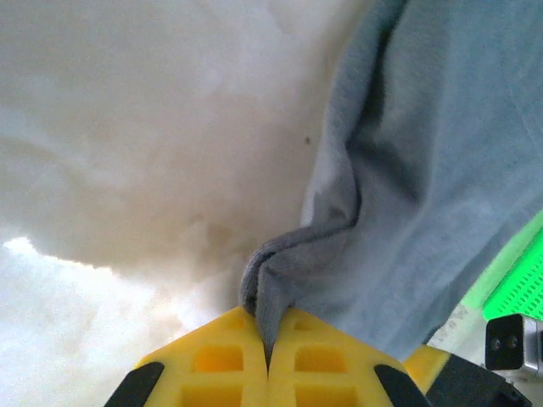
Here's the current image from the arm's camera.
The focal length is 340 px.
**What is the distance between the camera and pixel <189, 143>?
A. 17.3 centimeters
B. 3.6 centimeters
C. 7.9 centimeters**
C.

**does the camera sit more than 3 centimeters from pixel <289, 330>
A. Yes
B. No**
A.

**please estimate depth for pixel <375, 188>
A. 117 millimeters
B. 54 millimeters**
A.

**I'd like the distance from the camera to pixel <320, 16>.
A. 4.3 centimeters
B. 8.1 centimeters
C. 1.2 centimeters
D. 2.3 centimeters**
B.

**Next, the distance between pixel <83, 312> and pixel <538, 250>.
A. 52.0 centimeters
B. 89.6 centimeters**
A.

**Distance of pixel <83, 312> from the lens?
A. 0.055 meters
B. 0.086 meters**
B.

